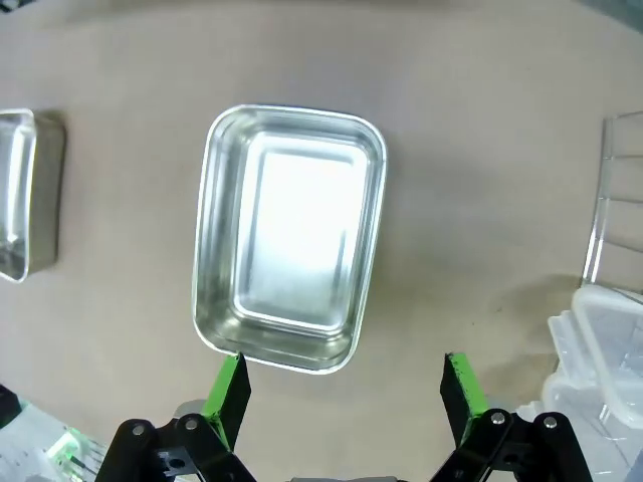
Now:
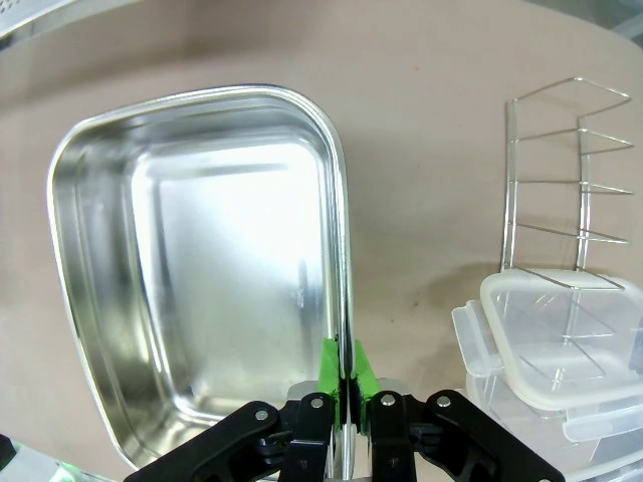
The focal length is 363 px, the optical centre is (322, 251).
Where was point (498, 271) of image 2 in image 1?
[580, 285]
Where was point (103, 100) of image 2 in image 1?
[189, 47]
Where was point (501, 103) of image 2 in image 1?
[602, 119]
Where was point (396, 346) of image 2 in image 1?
[471, 351]
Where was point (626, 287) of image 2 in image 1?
out of view
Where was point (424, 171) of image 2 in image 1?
[527, 173]
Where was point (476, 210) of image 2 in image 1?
[570, 221]
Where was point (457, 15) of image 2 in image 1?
[568, 24]
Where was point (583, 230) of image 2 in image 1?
out of view
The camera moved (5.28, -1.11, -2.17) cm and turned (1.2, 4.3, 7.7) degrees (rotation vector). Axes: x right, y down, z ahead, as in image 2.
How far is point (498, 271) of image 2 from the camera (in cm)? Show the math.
In image 1: (580, 285)
Lens distortion: too large to triangulate
Estimated depth: about 30.9 cm
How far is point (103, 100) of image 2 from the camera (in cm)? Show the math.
In image 1: (189, 47)
Lens distortion: too large to triangulate
Estimated depth: about 29.9 cm
